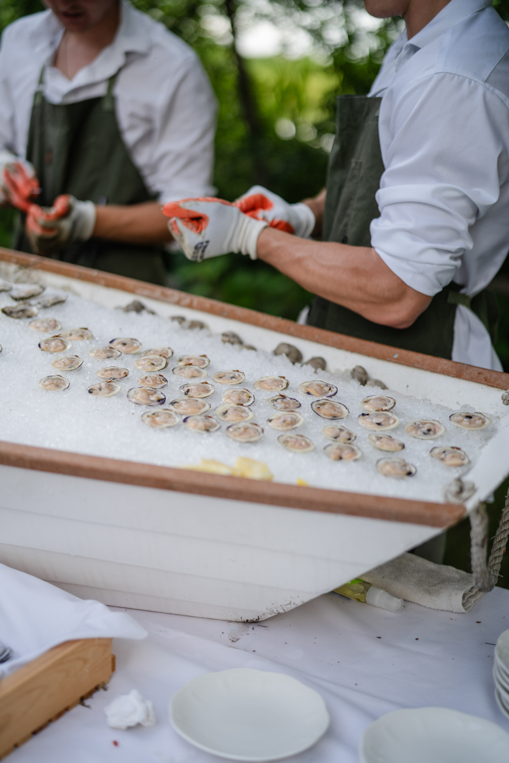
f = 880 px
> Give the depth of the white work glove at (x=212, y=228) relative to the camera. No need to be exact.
Around 1.6 m.
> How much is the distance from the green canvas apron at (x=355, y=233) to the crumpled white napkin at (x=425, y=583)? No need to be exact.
It comes to 0.6 m.
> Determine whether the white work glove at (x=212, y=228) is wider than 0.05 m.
yes
